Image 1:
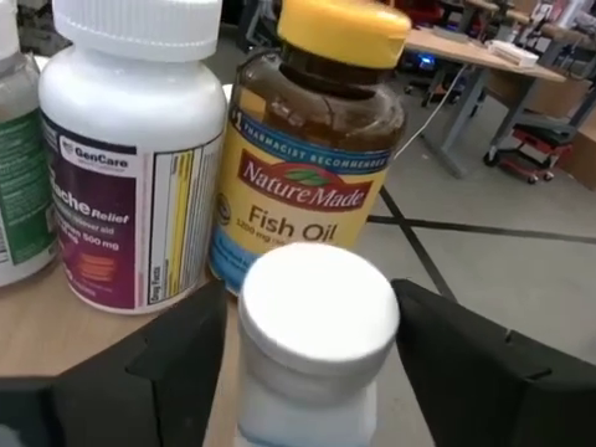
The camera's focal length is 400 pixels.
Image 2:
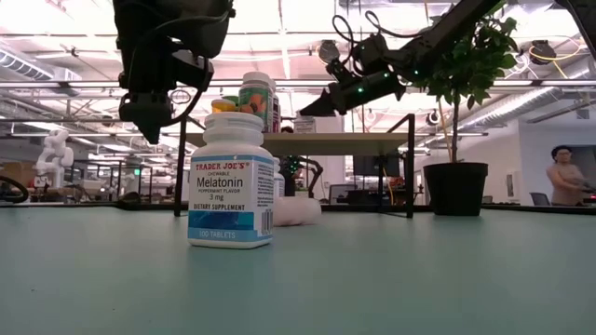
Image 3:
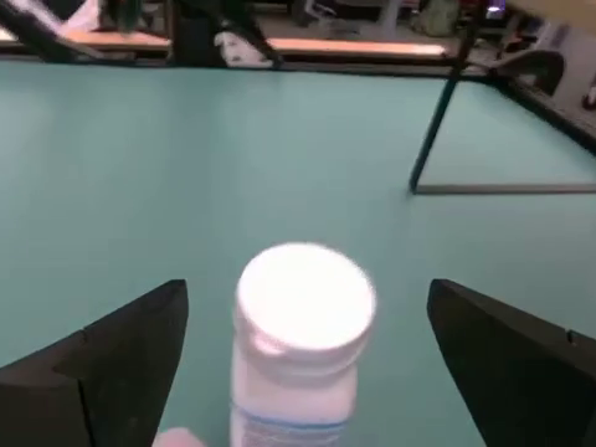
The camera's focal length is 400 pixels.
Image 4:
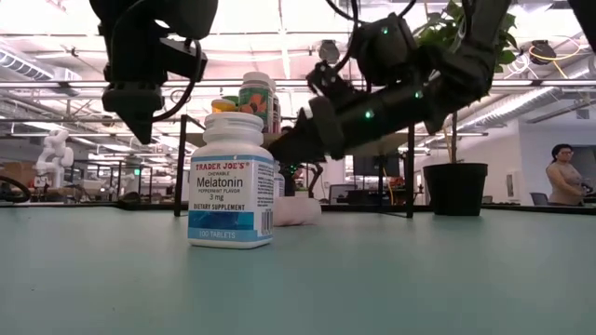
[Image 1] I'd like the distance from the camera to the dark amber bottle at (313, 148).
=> Its depth is about 5.8 inches.
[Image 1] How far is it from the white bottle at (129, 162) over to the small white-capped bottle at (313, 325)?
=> They're about 3.4 inches apart.
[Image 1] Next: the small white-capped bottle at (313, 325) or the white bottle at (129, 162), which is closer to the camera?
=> The small white-capped bottle, it seems.
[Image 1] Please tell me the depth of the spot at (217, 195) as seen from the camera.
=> Looks like 7.2 inches.
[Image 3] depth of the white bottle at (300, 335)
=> Roughly 4.1 inches.
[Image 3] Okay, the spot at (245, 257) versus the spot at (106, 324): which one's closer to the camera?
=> That would be the spot at (106, 324).
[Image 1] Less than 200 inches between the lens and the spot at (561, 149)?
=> Yes.
